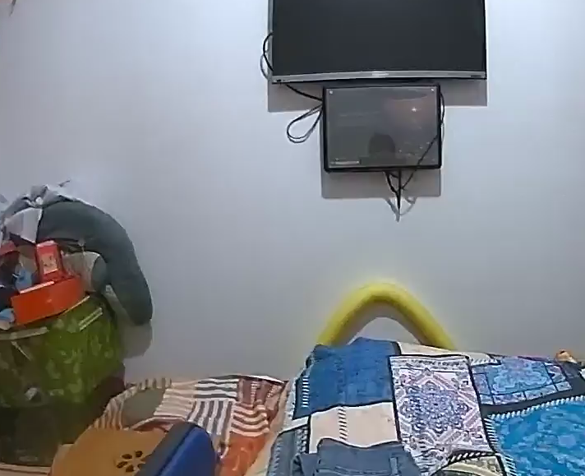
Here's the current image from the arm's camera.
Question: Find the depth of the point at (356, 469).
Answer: 0.76 metres.

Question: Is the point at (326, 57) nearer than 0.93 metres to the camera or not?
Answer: Nope.

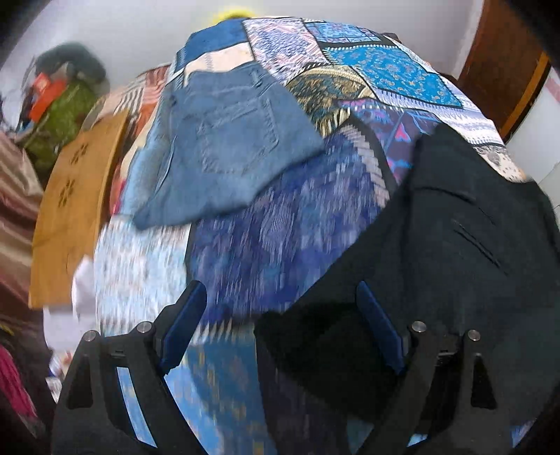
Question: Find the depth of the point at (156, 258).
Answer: 0.20 metres.

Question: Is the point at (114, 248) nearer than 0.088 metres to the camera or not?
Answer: Nope.

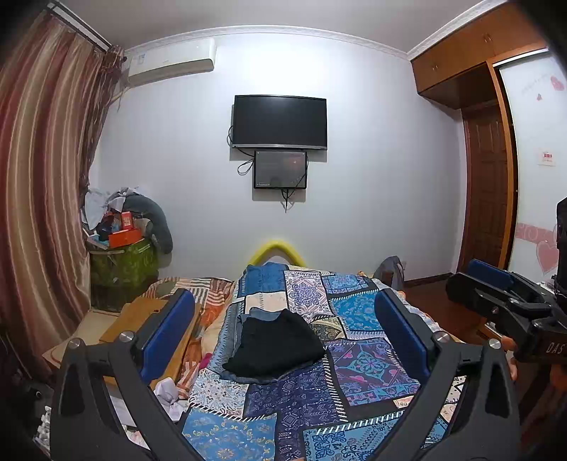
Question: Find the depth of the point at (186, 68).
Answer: 1.33 metres.

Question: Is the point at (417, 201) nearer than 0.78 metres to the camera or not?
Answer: Nope.

